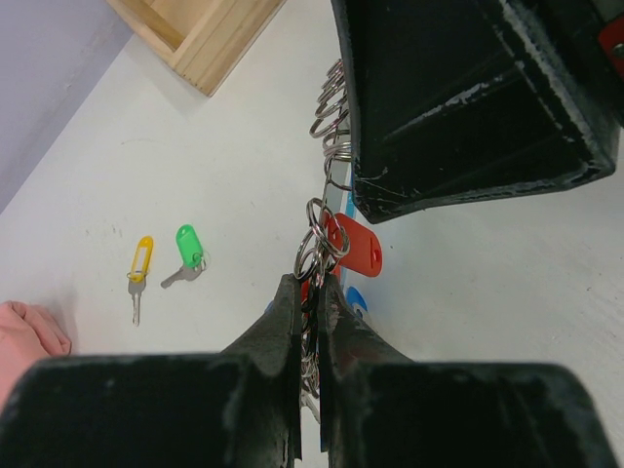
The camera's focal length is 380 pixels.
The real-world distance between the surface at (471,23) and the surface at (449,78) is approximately 12 mm.
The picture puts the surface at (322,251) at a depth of 139 mm.
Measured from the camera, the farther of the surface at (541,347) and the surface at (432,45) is the surface at (541,347).
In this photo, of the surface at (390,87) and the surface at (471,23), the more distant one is the surface at (390,87).
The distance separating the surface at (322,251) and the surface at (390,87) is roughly 65 mm.
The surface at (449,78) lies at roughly 81 mm from the camera.
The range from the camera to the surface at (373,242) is 169 mm.
